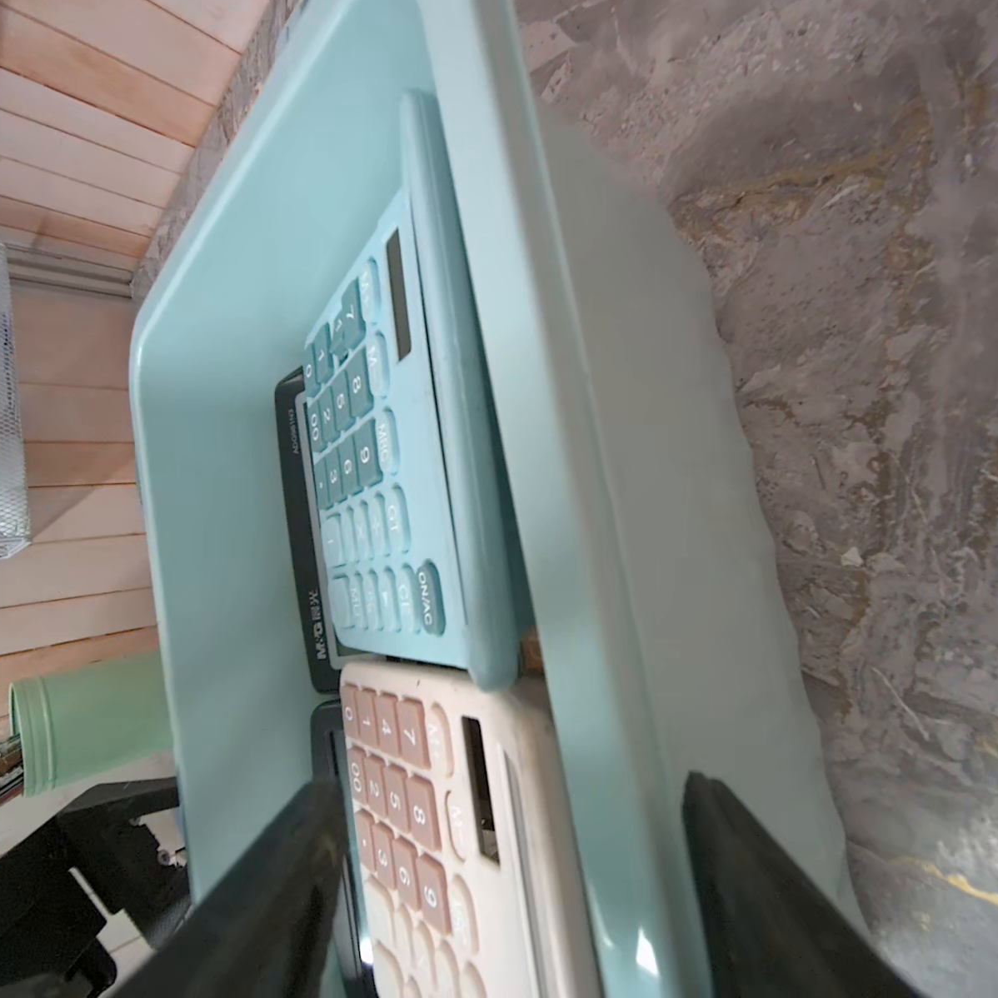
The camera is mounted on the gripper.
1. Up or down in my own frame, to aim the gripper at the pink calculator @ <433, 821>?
down
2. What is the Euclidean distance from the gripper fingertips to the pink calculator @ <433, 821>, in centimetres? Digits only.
5
